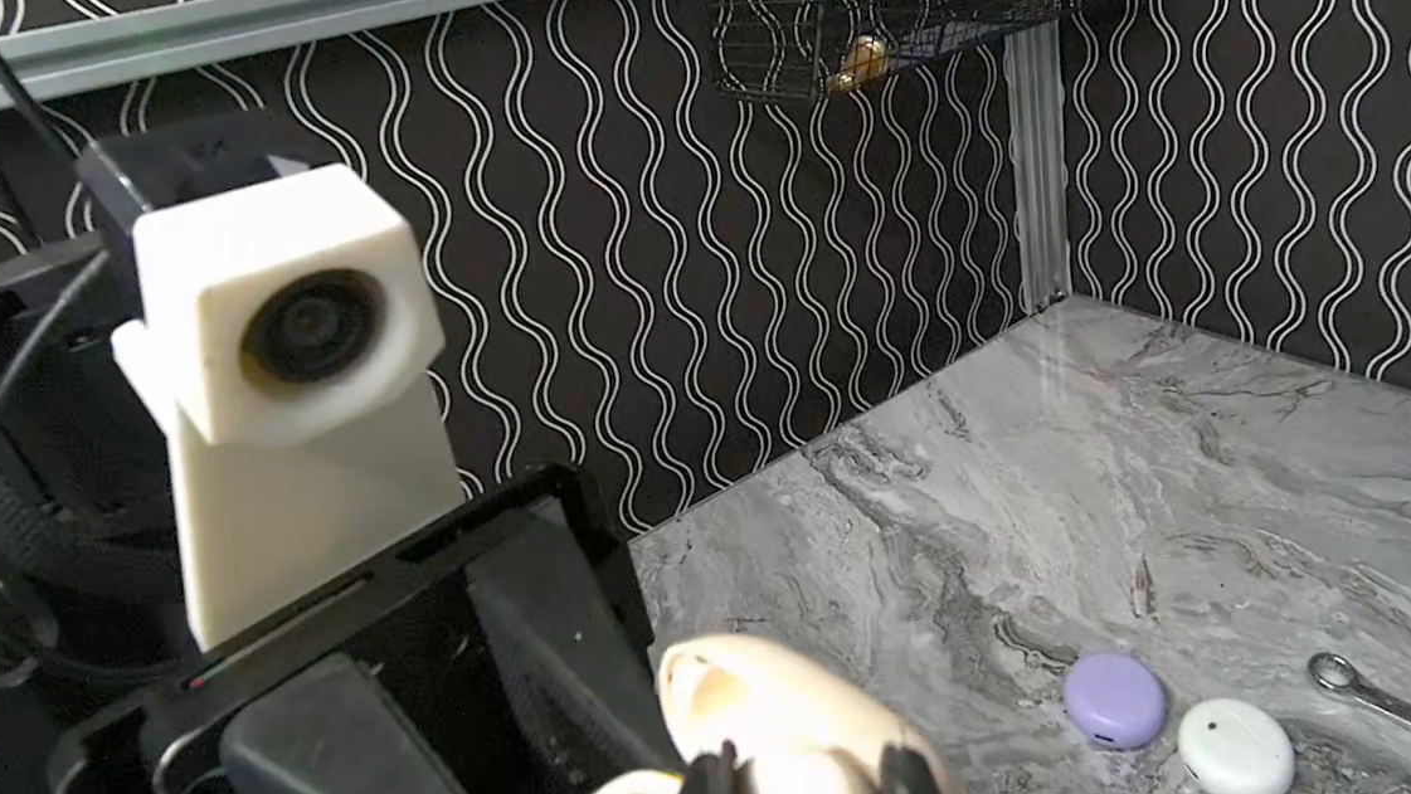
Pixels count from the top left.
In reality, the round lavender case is 4.9 cm wide.
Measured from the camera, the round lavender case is 43.2 cm away.
